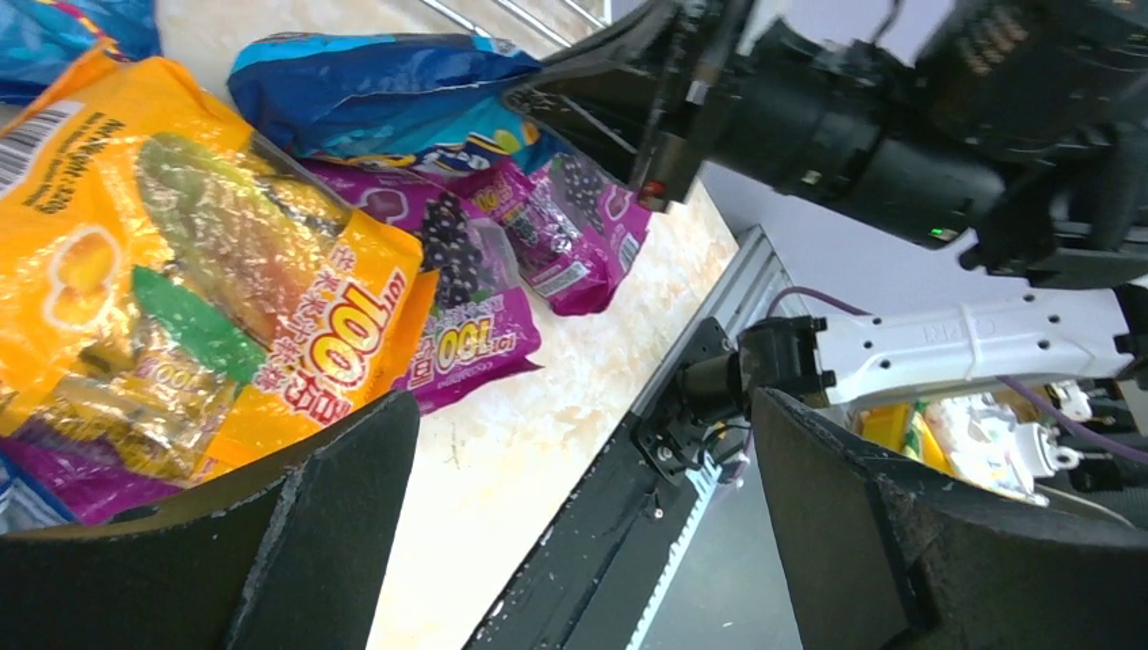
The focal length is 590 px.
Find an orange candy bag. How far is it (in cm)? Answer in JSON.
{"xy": [217, 301], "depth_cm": 22.6}
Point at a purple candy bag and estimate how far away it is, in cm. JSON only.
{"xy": [479, 335], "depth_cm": 36.9}
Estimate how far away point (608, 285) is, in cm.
45.6
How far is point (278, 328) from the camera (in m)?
0.24
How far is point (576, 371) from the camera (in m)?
0.50
